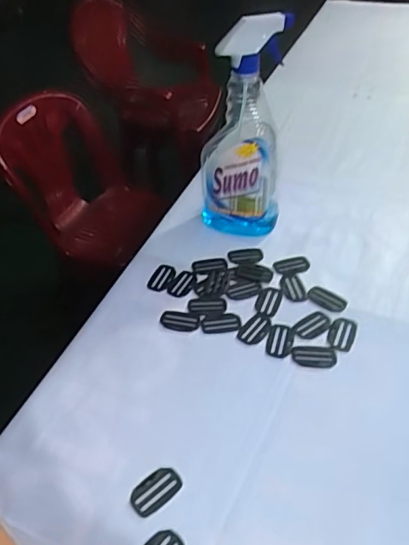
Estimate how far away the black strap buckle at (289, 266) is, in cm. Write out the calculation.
Edges: (273, 268), (309, 263)
Physical size ≈ 4.8 cm
Size in the image = √((309 - 273)² + (268 - 263)²) = 36 px
Focal length ≈ 510 px
Depth = focal length · physical size / size in the image = 510 · 4.8 / 36 = 68.0 cm
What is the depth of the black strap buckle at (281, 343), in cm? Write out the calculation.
Edges: (279, 324), (279, 358)
Physical size ≈ 3.8 cm
Size in the image = 358 - 324 = 34 px
Depth = focal length · physical size / size in the image = 510 · 3.8 / 34 = 57.0 cm
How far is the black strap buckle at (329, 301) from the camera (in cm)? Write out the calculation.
Edges: (308, 290), (345, 308)
Physical size ≈ 5.0 cm
Size in the image = √((345 - 308)² + (308 - 290)²) = 41 px
Depth = focal length · physical size / size in the image = 510 · 5.0 / 41 = 62.2 cm
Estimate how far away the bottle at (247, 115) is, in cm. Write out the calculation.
Edges: (253, 15), (235, 235)
Physical size ≈ 28.7 cm
Size in the image = √((253 - 235)² + (235 - 15)²) = 221 px
Depth = focal length · physical size / size in the image = 510 · 28.7 / 221 = 66.2 cm
